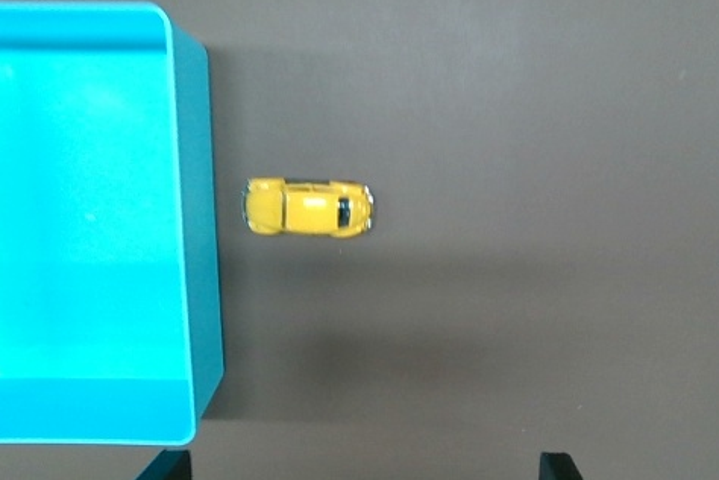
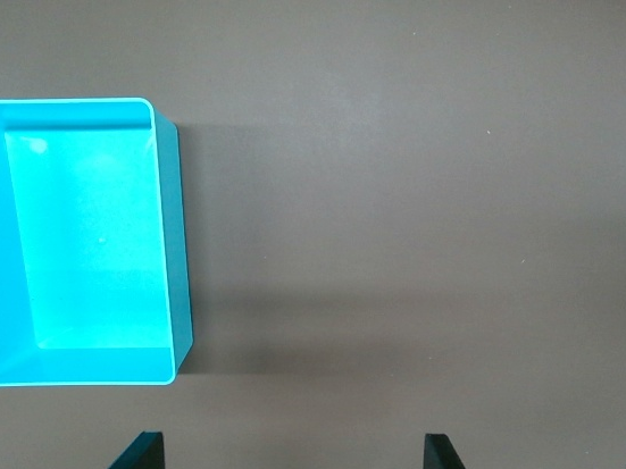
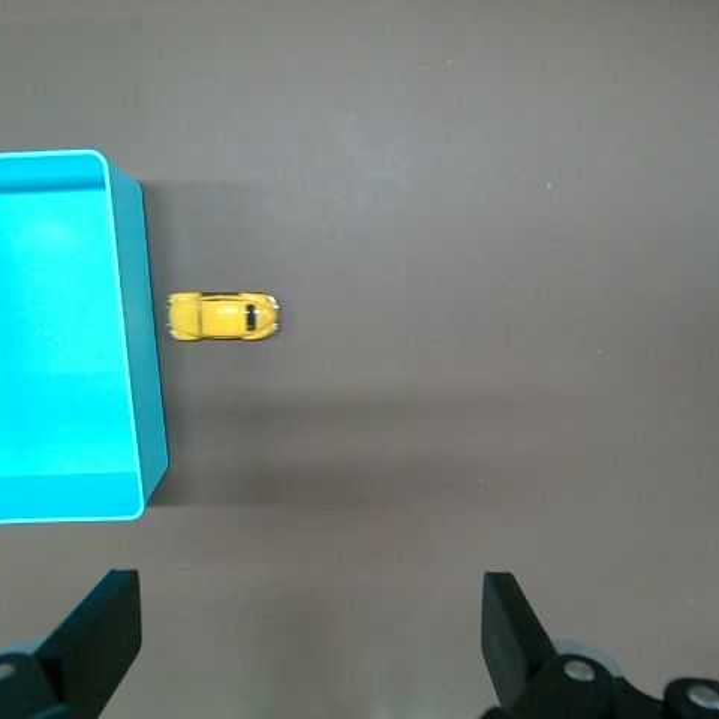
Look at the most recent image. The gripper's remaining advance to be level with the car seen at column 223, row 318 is 40.1 centimeters.
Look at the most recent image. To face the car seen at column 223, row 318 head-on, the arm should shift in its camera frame up.
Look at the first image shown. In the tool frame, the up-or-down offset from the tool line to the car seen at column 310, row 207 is 6.4 centimeters up.
